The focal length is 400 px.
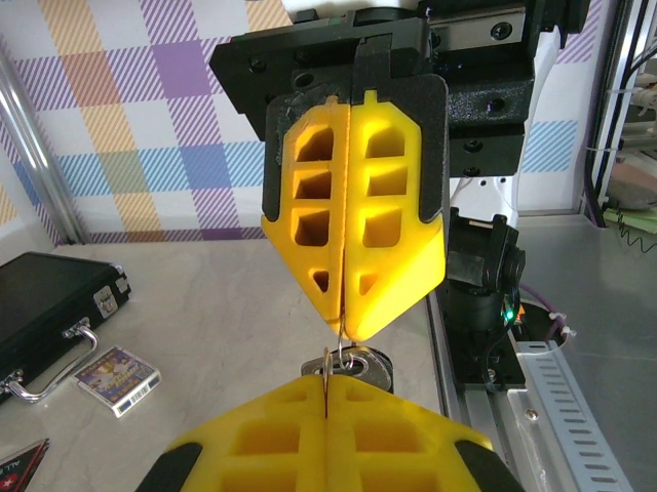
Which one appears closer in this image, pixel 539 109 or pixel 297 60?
pixel 297 60

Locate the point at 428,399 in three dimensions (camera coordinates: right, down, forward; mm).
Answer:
(108, 156, 411)

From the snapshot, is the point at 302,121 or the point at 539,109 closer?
the point at 302,121

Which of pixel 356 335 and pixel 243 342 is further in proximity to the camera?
pixel 243 342

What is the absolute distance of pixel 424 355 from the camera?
0.462 m

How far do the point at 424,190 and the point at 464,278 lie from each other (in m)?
0.337

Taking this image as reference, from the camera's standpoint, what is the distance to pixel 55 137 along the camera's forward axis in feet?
2.582

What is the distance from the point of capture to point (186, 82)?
706 mm

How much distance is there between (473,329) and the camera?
1.461ft

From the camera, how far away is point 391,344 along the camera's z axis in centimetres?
48.2

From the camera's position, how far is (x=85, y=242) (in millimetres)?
892

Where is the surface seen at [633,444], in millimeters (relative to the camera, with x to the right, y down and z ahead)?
(270, 171, 347)

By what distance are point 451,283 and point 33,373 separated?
49.9 centimetres

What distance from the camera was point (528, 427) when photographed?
0.370 meters

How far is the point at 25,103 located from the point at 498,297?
0.869 metres

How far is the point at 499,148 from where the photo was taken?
0.474 ft

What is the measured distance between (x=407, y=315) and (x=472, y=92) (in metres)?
0.421
